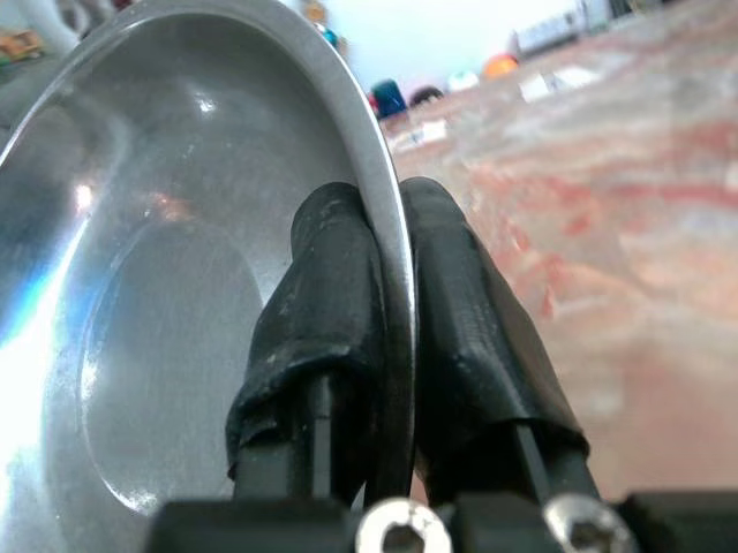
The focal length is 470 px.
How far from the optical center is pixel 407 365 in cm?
6.4

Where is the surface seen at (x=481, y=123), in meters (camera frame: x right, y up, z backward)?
(0.151, 0.194, -0.612)

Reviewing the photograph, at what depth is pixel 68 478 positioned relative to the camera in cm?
15.3

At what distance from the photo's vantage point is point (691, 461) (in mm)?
170

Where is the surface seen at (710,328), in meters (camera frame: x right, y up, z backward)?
(0.157, -0.027, -0.210)

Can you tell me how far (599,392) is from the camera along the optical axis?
0.688 feet

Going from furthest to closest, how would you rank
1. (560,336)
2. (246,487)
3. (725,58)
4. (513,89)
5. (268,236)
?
(513,89) → (725,58) → (560,336) → (268,236) → (246,487)

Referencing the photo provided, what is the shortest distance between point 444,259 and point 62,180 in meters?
0.161

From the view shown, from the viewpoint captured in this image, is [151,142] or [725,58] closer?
[151,142]

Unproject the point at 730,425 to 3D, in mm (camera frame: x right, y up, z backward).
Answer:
(137, -59, -174)

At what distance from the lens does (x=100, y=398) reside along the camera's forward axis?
0.517 ft

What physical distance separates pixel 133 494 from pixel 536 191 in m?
0.373

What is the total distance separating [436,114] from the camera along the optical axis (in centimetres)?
74.7

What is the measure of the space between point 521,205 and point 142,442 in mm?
343

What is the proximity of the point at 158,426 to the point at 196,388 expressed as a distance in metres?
0.021

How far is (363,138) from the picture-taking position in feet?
0.250

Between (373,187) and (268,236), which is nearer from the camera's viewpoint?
(373,187)

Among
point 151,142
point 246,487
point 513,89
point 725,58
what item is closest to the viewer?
point 246,487

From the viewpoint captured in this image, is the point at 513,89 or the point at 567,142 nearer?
the point at 567,142

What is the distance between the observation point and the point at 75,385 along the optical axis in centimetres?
16.5

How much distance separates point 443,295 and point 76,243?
163 mm

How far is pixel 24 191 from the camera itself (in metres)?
0.165

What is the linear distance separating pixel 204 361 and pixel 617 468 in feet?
0.523
